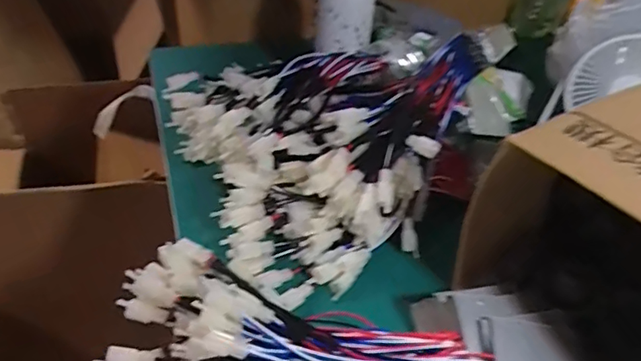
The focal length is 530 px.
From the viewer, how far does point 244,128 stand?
492 mm

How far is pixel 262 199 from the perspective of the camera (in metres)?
0.45

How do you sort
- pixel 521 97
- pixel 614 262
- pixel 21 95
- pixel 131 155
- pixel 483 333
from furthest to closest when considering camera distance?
pixel 21 95 > pixel 131 155 > pixel 521 97 > pixel 614 262 > pixel 483 333

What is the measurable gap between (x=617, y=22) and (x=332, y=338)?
0.60 m

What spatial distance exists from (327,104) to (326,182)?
5.00 inches

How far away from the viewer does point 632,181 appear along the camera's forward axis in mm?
316

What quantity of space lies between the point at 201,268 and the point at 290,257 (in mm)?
80

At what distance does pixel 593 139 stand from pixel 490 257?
0.12 metres

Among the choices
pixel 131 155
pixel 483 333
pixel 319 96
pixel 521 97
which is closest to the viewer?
pixel 483 333

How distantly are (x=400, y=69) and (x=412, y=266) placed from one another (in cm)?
23.6

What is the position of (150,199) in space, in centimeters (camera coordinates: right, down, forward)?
(-30.6, 3.4, 94.7)

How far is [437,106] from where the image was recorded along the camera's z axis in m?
0.50

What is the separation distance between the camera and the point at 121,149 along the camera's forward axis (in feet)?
3.41

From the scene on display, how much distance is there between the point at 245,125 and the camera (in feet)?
1.61

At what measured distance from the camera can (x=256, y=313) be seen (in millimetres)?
381

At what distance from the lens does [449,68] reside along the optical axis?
20.52 inches

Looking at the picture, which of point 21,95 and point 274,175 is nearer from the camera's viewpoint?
point 274,175

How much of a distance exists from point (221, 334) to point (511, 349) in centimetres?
19.6

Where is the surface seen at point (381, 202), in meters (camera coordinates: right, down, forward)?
(0.050, 0.018, 0.433)

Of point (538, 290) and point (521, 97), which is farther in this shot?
point (521, 97)

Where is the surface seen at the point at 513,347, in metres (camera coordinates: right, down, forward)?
(0.132, 0.114, 0.360)

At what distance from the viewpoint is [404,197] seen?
1.534 feet

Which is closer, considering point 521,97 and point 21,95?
point 521,97
